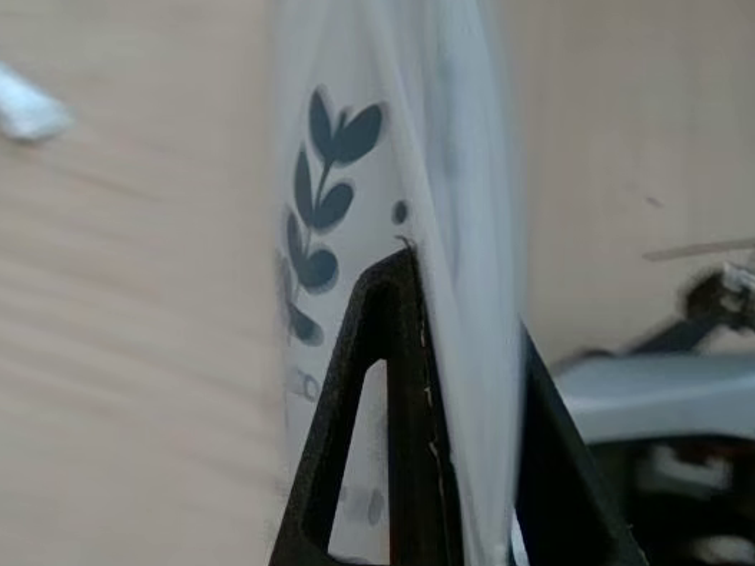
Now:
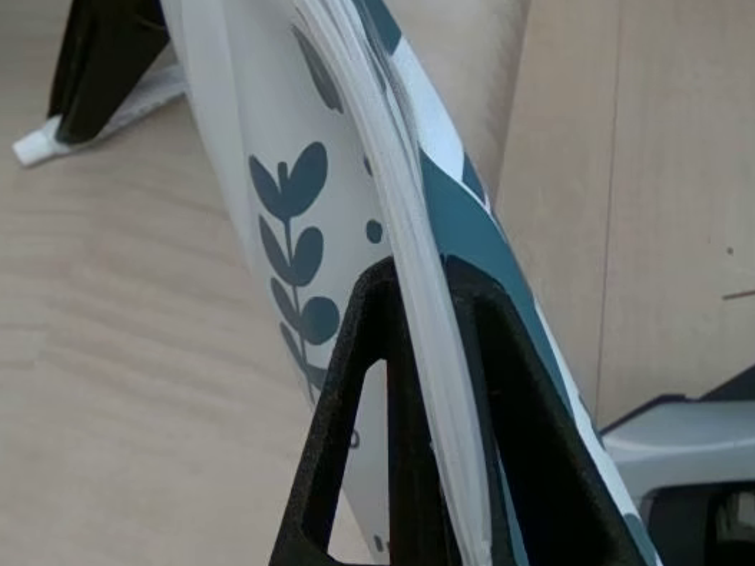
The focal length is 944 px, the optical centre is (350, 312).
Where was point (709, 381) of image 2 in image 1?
[629, 335]
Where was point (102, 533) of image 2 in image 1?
out of view
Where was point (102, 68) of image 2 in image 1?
moved
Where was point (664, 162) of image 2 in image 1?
[589, 113]
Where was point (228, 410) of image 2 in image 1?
[125, 405]
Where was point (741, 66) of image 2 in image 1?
[666, 15]
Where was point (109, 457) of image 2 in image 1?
out of view
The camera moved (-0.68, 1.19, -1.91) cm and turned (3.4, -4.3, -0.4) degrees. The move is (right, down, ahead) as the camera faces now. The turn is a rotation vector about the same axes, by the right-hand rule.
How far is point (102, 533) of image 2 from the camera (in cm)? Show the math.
In image 1: out of view, so can't triangulate
Depth ≈ 27.0 cm
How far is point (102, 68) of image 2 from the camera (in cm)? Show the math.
In image 1: it moved, so can't triangulate
Depth ≈ 30.2 cm
